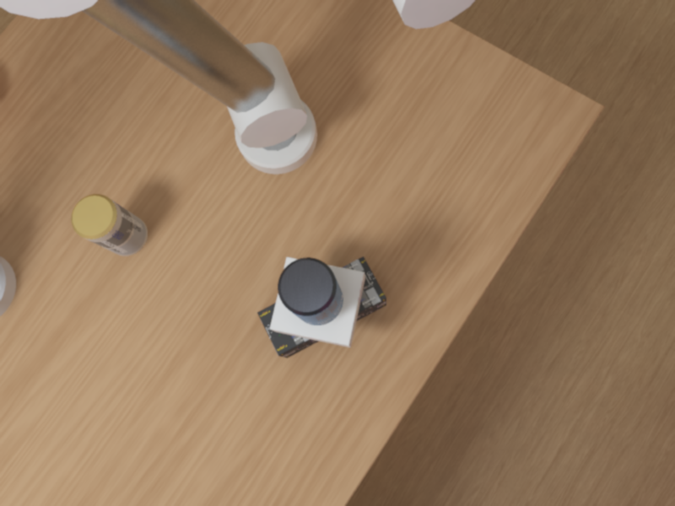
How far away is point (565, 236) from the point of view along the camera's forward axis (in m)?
1.76

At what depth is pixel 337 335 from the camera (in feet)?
2.50

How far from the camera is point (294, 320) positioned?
2.532ft

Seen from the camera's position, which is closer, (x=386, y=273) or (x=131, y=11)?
(x=131, y=11)

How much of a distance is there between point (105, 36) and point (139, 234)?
0.38 m

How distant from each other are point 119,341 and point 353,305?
391 mm

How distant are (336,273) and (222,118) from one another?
371mm

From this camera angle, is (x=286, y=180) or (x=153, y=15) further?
(x=286, y=180)

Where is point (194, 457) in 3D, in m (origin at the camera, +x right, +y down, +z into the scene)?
(-0.209, 0.299, 0.869)

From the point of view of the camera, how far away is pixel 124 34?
1.865ft

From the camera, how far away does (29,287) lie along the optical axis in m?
0.94

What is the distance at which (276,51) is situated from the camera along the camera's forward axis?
817 millimetres

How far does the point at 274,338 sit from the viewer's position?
815 millimetres

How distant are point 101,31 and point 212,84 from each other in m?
0.47

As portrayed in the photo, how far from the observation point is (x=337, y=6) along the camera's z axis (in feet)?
3.31

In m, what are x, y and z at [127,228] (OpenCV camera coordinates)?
(-0.307, -0.035, 0.871)

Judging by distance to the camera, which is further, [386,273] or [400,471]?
[400,471]

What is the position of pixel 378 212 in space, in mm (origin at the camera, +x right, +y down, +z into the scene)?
(64, -62, 927)

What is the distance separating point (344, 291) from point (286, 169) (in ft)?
0.85

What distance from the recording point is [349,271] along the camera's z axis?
78.0 centimetres

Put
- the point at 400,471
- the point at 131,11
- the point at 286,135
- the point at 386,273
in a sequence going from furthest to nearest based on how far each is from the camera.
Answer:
the point at 400,471 > the point at 386,273 > the point at 286,135 > the point at 131,11

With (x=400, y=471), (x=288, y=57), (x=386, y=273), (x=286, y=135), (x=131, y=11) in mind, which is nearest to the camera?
(x=131, y=11)

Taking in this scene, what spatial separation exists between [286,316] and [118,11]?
406mm
